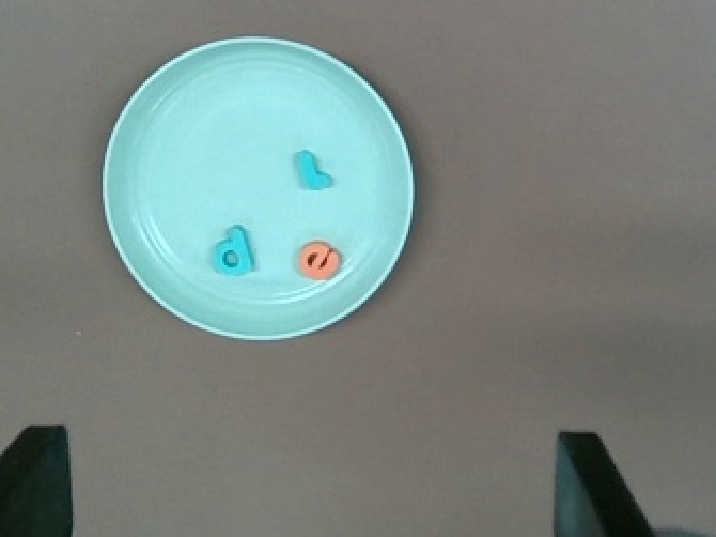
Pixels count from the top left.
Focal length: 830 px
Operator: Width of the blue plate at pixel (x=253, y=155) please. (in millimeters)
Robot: 199 mm
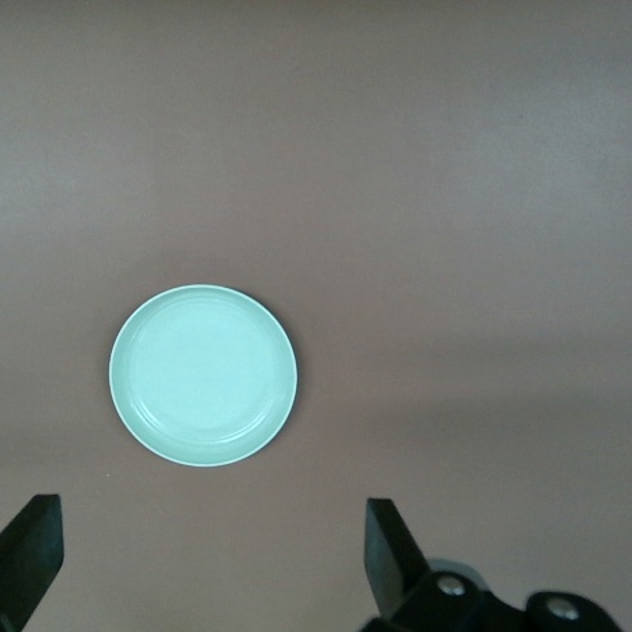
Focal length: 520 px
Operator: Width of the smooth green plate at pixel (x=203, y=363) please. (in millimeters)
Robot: 198 mm
